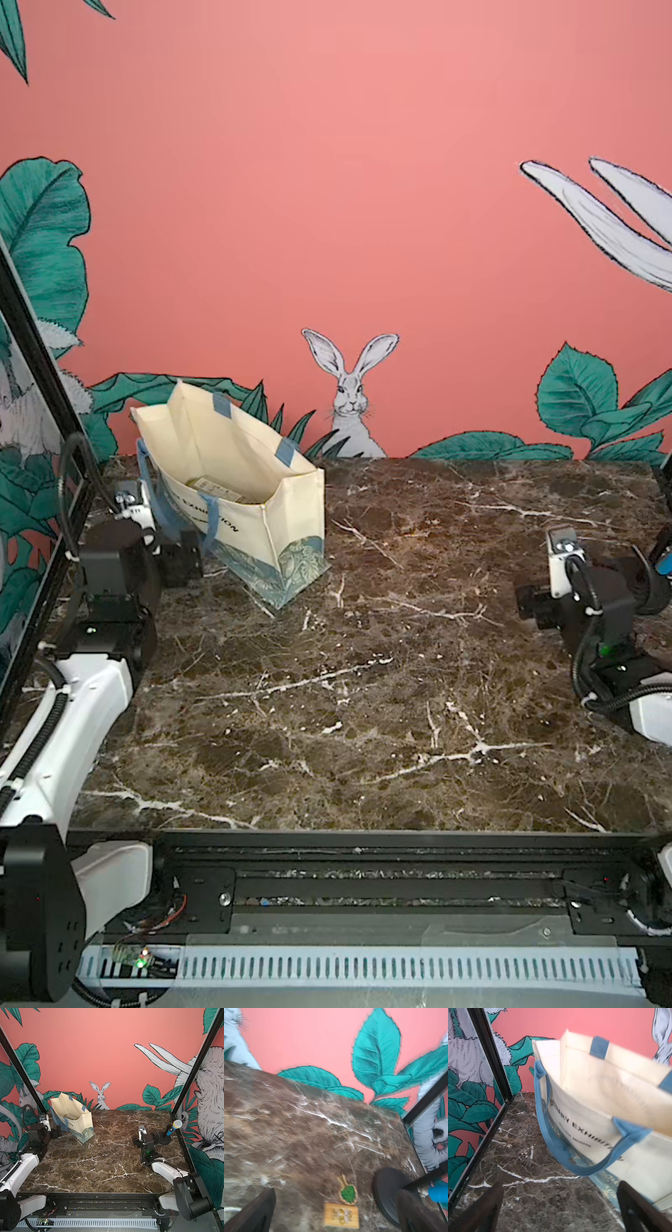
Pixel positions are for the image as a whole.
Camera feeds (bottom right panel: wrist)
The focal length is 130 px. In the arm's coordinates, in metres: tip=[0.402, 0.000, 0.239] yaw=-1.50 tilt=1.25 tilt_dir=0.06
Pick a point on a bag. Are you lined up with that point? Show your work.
Bag: at (645, 1163)
Where the gripper would land if lowered vertically: (558, 1225)
Offset right in the picture ≈ 0.117 m
Offset up in the picture ≈ 0.046 m
Picture right, in the arm's axes = (cos(yaw), sin(yaw)) = (cos(-1.50), sin(-1.50)) = (0.071, -0.997)
Picture up, in the arm's axes = (-sin(yaw), cos(yaw)) = (0.997, 0.071)
Move = offset right · picture right + offset up · picture up = 0.117 · (0.071, -0.997) + 0.046 · (0.997, 0.071) = (0.054, -0.113) m
New position = tip + move = (0.402, 0.000) + (0.054, -0.113) = (0.456, -0.113) m
Length of the move = √(0.054² + (-0.113)²) = 0.125 m
Lined up (within 0.02 m)? 0.125 ≥ 0.02, so no
